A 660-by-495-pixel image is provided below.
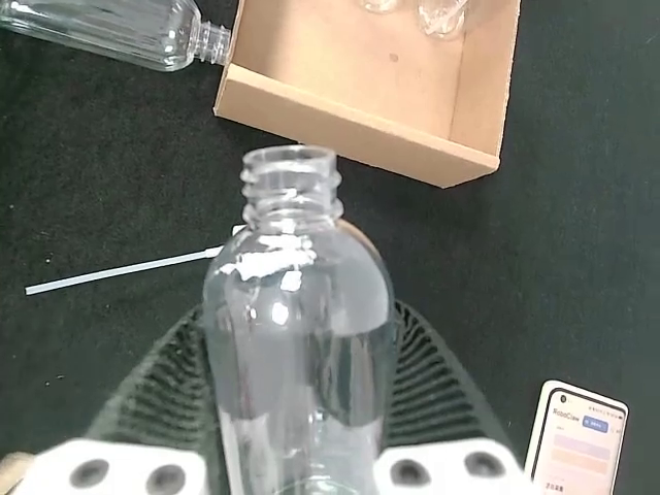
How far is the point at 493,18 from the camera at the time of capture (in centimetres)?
27.8

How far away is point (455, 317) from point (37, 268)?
22.9cm

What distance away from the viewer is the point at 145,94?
24.1cm

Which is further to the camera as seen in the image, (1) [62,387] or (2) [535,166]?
(2) [535,166]

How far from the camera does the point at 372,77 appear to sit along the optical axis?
0.284 metres

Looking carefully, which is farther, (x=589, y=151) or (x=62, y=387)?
(x=589, y=151)

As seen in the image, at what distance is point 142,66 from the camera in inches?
9.54

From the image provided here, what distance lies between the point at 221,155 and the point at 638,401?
33.2cm

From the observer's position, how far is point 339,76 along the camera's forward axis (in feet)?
0.910

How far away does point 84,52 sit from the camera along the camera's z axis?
0.232 meters

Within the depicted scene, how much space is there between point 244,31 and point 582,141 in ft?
0.798

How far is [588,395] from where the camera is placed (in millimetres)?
319

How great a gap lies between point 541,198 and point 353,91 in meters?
0.150

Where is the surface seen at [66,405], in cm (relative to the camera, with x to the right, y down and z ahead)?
(-12.8, 7.4, 22.0)

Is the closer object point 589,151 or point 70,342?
point 70,342

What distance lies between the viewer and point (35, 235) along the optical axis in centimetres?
22.0

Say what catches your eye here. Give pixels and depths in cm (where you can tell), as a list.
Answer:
- phone (576, 438): 31.3 cm
- clear uncapped bottle (293, 299)
- cardboard box (351, 130): 23.4 cm

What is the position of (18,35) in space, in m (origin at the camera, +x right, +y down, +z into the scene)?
(-0.155, -0.103, 0.223)
